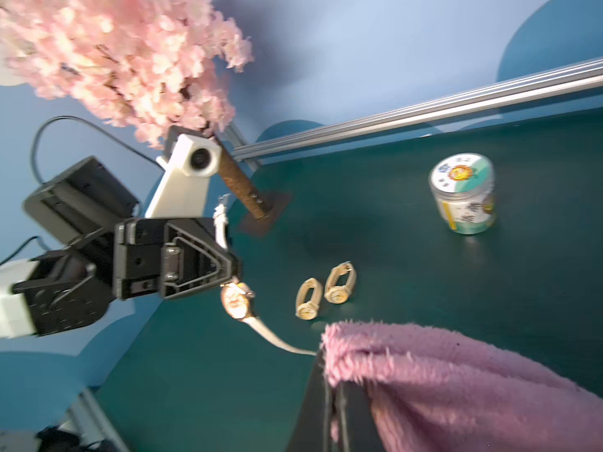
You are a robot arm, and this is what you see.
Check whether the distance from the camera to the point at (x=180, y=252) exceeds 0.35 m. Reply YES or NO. NO
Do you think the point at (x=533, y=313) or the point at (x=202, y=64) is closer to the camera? the point at (x=533, y=313)
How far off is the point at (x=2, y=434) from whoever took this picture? 0.409 m
